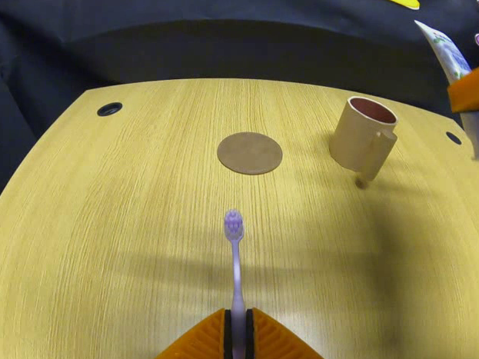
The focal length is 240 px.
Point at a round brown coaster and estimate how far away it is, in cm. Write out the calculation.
Location: (247, 150)
Edge pixels: (217, 153), (281, 153)
Span in the image = 281 − 217 = 64 px
Real span ≈ 8.7 cm
Depth = focal length × real span ÷ span in the image = 240 × 8.7 ÷ 64 = 32.6 cm
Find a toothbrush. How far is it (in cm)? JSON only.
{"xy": [234, 219], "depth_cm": 16.7}
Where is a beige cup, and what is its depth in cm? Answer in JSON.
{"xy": [360, 148], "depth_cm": 27.5}
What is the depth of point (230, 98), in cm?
42.3
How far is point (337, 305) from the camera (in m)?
0.197
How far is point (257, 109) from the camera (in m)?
0.396
